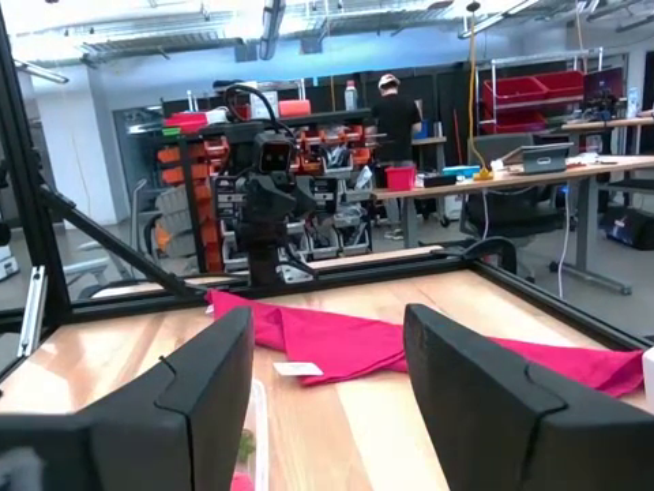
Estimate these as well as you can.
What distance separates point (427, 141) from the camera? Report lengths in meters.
approximately 4.681 meters
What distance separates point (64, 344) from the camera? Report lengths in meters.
approximately 0.637 meters
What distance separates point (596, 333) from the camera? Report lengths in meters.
approximately 0.523 meters
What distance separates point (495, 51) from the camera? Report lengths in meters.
approximately 5.548 meters
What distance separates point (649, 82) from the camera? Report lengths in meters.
approximately 5.071 meters
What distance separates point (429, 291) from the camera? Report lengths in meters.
approximately 0.728 meters
